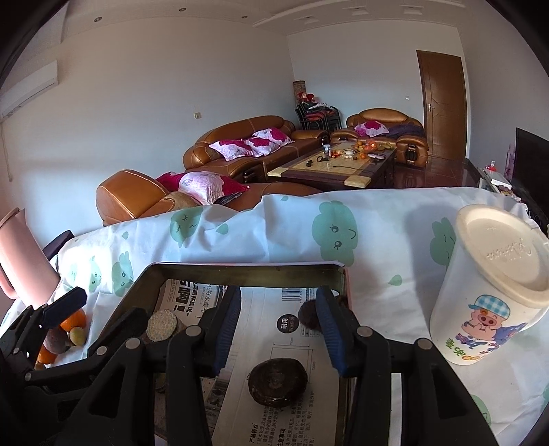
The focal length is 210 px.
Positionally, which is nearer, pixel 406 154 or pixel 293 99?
pixel 406 154

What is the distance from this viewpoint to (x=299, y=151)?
2.635 m

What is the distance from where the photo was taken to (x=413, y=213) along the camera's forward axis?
18.3 centimetres

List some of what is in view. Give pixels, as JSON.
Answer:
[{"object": "lidded white cartoon cup", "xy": [494, 285]}]

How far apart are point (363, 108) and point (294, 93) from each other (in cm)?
148.9

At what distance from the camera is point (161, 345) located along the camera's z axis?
7.0 centimetres

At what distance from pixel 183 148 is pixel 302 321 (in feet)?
9.081

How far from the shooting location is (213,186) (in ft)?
4.208

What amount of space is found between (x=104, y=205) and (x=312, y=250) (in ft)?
5.345

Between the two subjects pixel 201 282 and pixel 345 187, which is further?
pixel 345 187

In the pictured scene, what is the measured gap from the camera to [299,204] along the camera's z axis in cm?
21.4

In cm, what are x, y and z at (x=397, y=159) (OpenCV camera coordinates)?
(174.0, -110.7, 253.8)

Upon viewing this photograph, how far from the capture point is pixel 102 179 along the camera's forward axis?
63.84 inches

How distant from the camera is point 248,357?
148 millimetres

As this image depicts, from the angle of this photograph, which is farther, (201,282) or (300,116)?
(300,116)

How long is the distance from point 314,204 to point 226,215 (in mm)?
112

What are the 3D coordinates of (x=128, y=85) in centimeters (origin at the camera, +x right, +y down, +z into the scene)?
(-168.8, -171.7, 147.5)

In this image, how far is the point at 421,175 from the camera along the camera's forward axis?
235.9 centimetres
